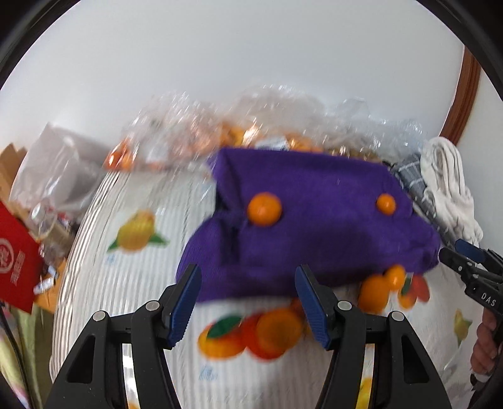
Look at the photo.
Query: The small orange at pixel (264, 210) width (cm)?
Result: 4.0 centimeters.
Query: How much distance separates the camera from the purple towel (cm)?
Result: 24.5 centimeters.
